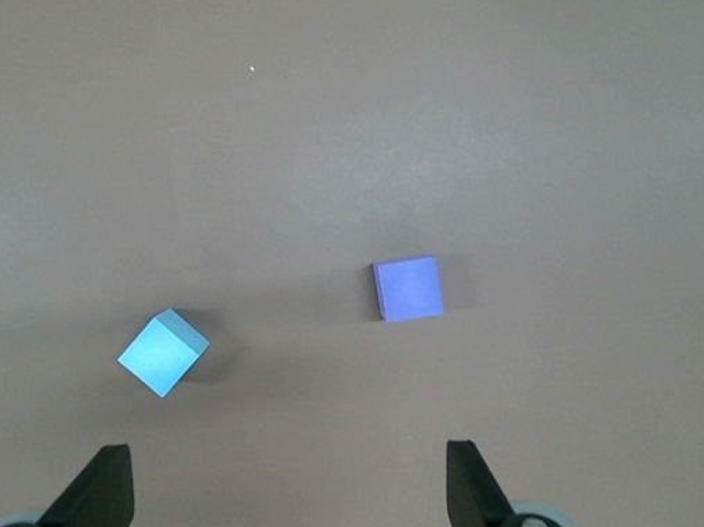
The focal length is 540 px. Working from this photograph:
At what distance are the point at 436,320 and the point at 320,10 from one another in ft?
1.211

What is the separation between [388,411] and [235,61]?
0.430 metres

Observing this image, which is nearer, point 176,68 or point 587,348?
point 176,68

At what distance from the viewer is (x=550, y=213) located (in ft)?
2.006

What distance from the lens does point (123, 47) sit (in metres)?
0.571

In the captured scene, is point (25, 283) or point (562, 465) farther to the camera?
point (562, 465)

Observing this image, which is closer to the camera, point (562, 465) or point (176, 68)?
point (176, 68)

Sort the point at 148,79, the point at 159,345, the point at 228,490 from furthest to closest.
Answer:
the point at 228,490 → the point at 148,79 → the point at 159,345

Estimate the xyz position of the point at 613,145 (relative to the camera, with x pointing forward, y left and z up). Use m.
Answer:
(0.610, -0.293, 0.133)

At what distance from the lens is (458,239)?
23.93 inches

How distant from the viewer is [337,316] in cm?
60.5

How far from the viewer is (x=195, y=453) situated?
0.606 meters

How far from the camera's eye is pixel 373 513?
2.047 ft

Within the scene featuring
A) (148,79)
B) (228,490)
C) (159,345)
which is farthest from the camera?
(228,490)

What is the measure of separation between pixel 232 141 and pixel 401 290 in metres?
0.247

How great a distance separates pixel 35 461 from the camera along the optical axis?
0.595 m

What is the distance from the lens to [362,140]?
0.594 m

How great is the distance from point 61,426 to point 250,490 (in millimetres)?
229

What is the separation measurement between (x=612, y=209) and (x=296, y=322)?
37.9cm

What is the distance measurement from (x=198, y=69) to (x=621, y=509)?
2.303ft

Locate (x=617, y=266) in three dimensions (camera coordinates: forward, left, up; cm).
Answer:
(62.0, -30.1, -0.4)

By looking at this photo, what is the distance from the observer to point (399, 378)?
615mm

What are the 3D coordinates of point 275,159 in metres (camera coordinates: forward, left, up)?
(0.589, 0.086, 0.116)
